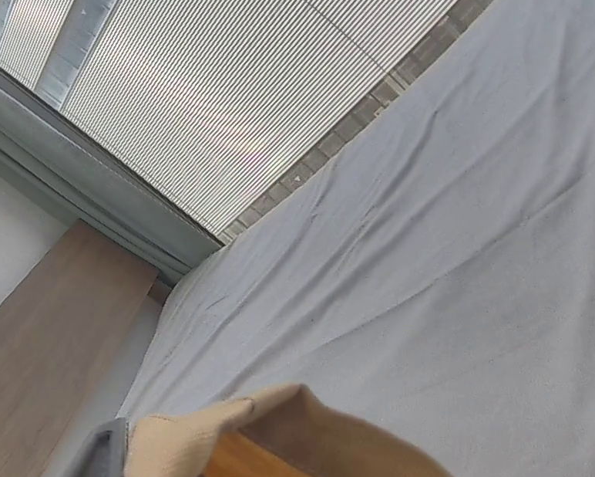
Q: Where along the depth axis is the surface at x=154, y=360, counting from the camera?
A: About 112.5 cm
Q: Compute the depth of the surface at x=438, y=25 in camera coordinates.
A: About 112.0 cm
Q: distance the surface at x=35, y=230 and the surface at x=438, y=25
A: About 153.0 cm
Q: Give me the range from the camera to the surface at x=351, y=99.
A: About 124.6 cm
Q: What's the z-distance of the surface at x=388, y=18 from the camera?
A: About 111.5 cm
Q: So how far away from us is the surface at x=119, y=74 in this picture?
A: About 121.9 cm
